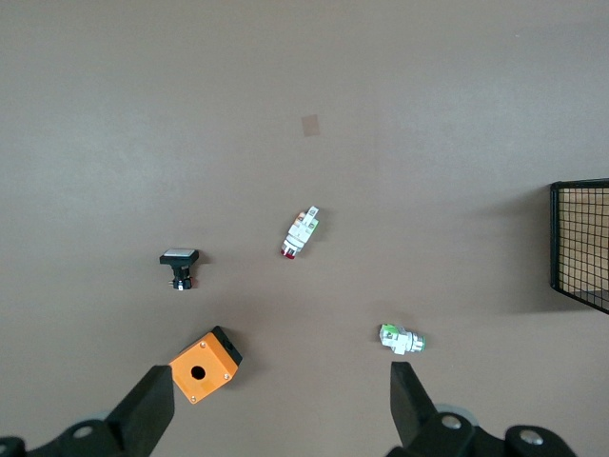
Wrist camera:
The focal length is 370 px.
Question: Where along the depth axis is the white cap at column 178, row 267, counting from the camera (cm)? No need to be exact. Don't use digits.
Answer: fifty-six centimetres

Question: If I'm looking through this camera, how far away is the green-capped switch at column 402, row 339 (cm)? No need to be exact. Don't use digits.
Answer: fifty-four centimetres

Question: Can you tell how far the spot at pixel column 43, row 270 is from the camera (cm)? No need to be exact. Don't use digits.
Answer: sixty-one centimetres

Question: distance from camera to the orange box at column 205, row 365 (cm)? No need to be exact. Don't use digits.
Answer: fifty-four centimetres

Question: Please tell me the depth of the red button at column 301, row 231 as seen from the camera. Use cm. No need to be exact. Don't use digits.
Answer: fifty-four centimetres

